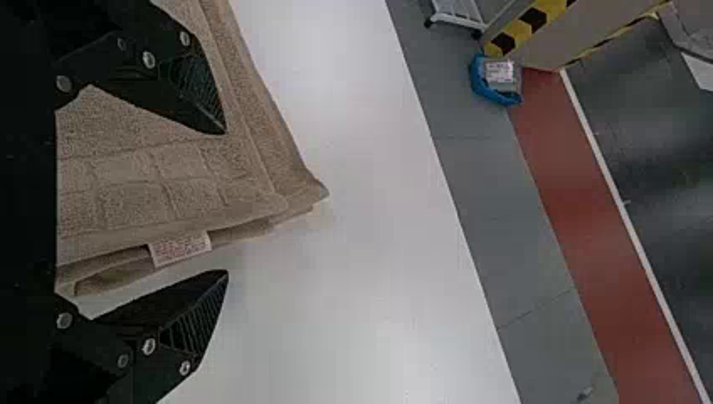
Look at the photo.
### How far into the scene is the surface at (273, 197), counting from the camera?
0.24 metres

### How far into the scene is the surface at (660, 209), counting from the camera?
2.80 metres

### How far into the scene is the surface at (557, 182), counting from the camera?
2.09 metres

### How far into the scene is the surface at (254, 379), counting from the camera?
0.22 metres

